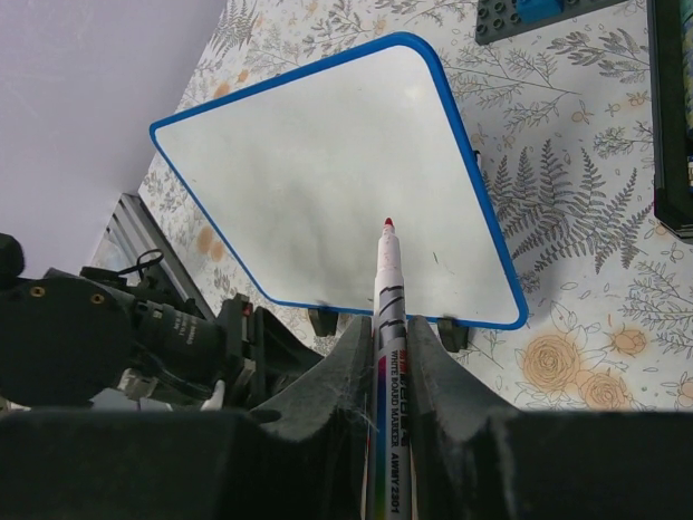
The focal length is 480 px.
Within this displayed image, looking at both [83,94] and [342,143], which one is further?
[83,94]

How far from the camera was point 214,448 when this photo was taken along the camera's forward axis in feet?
0.11

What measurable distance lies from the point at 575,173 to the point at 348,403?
1.083 ft

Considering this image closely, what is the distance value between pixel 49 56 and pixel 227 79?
0.26m

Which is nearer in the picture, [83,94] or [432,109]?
[432,109]

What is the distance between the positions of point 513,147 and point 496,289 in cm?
14.2

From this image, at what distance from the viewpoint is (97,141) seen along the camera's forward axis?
0.84 metres

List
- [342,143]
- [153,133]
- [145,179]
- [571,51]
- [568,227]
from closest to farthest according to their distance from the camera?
[342,143] → [568,227] → [571,51] → [153,133] → [145,179]

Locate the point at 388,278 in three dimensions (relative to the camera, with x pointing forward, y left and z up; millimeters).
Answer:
(157, -14, -6)

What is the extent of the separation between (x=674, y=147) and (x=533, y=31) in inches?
7.40

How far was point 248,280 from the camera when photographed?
0.61 metres

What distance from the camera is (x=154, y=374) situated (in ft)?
0.95

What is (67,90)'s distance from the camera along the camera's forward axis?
2.573ft

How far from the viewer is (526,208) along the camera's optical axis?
37.2 centimetres

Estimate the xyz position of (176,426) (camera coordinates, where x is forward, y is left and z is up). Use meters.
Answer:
(0.035, 0.012, -0.012)

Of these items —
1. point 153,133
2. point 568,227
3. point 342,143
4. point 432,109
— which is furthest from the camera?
point 153,133

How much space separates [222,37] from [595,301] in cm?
68.8

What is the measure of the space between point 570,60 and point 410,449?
370 millimetres

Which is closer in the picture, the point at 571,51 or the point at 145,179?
the point at 571,51

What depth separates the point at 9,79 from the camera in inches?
29.13

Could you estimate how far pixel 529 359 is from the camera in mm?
349

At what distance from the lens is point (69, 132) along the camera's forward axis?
2.682ft

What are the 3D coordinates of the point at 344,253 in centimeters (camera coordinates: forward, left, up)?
(39.1, 0.1, 0.5)
